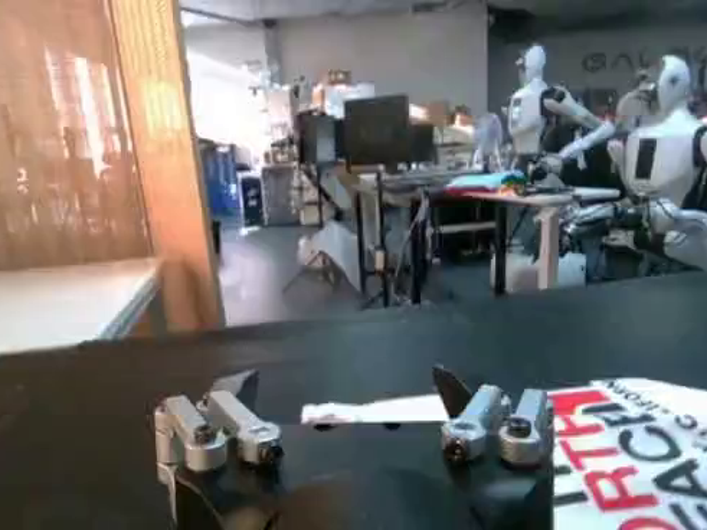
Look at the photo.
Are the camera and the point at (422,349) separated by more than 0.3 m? Yes.
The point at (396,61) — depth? It's 6.03 m away.
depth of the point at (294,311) 3.28 m from the camera.
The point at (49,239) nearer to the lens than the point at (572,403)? No.
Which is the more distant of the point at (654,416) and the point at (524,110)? Farther: the point at (524,110)
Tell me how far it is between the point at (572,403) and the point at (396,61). I'd say 6.26 m.
